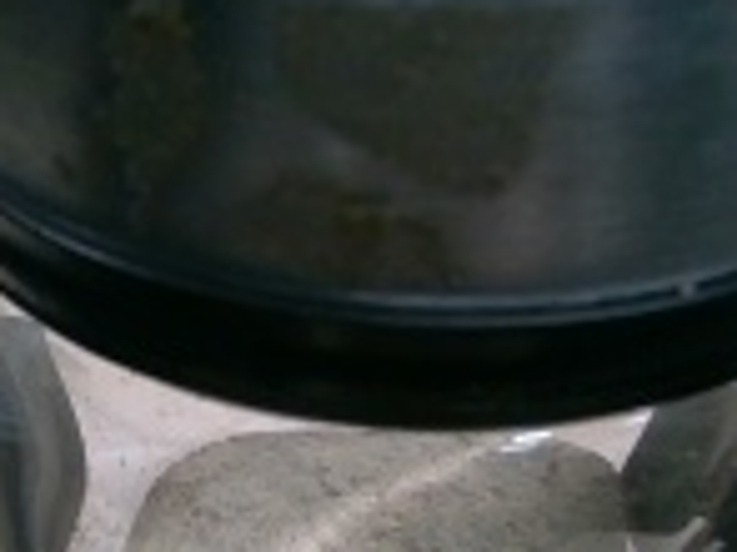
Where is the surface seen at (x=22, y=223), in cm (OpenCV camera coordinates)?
(-1.6, -0.2, 4.9)

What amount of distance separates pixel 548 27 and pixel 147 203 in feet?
0.058

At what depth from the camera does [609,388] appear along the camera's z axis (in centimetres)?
5.1

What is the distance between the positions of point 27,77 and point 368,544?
0.028 m

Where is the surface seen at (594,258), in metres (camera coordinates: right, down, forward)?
(0.009, -0.001, 0.047)

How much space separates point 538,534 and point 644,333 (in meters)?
0.013

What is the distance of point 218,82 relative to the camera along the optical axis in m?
0.042

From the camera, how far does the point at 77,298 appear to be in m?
0.050

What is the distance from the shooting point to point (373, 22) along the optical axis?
4.0 centimetres

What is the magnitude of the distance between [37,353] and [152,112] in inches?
0.67

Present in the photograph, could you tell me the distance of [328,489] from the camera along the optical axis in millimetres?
53

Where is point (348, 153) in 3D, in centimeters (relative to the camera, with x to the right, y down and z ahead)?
(-0.1, -0.5, 4.3)

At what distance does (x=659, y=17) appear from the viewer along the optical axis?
0.136 ft

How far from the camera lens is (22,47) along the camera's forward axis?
44mm

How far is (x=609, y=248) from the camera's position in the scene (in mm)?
47

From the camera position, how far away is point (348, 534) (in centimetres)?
5.5

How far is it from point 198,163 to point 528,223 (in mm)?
14
